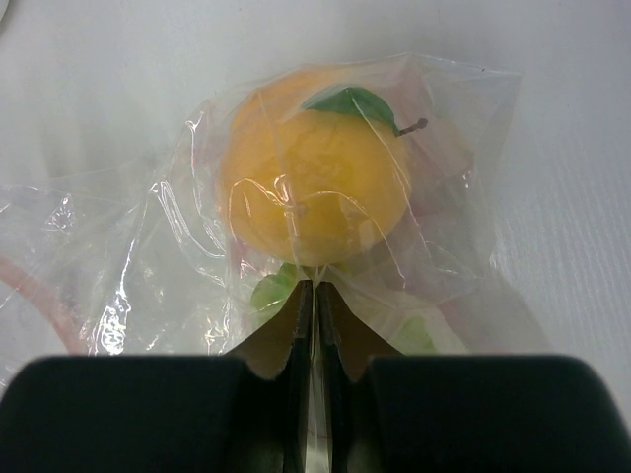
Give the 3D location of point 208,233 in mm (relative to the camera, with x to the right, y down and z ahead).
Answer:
(-68, -5, 235)

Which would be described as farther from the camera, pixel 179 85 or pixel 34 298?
pixel 34 298

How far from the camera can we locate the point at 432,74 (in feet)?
0.595

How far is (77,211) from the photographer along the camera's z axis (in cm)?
26.6

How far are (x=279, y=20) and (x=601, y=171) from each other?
0.170 metres

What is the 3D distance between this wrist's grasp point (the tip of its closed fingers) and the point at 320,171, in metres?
0.051

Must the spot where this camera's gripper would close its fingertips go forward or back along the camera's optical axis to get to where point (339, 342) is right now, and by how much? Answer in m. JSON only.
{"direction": "back", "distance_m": 0.062}

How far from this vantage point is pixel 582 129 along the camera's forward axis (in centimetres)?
16.5

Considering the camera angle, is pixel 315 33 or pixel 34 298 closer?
pixel 315 33

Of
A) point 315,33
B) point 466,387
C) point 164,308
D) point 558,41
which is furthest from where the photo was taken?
point 164,308

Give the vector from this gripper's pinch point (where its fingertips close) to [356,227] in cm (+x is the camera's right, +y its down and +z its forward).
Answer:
(1.8, -2.5, 2.1)

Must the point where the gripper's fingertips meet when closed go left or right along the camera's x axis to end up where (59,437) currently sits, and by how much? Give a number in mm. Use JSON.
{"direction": "left", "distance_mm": 19}

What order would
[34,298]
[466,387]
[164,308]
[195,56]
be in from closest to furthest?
[466,387]
[195,56]
[164,308]
[34,298]

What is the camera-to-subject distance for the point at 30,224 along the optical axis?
278 mm

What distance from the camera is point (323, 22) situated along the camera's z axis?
0.193m

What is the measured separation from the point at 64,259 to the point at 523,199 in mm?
299

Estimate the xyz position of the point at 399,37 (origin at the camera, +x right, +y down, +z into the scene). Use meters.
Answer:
(0.038, -0.097, 0.183)

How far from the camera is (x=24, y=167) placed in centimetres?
26.9

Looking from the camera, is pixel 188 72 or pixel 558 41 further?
pixel 188 72

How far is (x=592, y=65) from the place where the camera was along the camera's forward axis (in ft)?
0.528

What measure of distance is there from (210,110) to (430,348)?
0.174 metres

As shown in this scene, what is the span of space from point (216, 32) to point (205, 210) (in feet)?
0.329

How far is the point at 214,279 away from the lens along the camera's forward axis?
0.239 metres

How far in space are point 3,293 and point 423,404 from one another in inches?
14.06

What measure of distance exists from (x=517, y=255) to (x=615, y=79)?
0.083 metres

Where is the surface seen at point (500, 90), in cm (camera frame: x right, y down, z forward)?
(8.1, -6.8, 17.2)

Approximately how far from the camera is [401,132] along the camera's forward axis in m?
0.191
